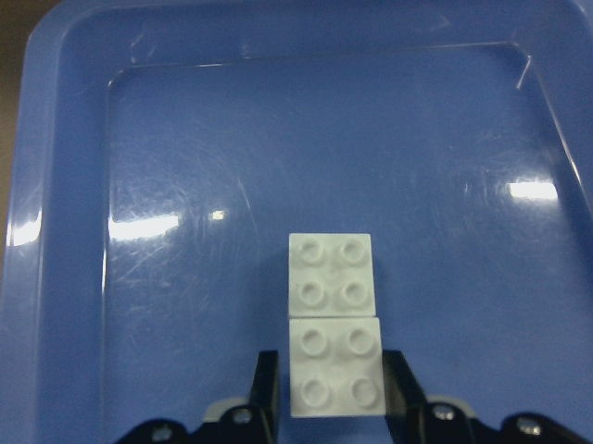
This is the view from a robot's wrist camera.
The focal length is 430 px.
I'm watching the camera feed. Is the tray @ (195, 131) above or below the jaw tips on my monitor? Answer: Above
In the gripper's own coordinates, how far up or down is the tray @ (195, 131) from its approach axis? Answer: 3.8 inches up
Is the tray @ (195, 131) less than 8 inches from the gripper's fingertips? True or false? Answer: True
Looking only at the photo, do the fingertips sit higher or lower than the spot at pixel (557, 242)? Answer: Lower
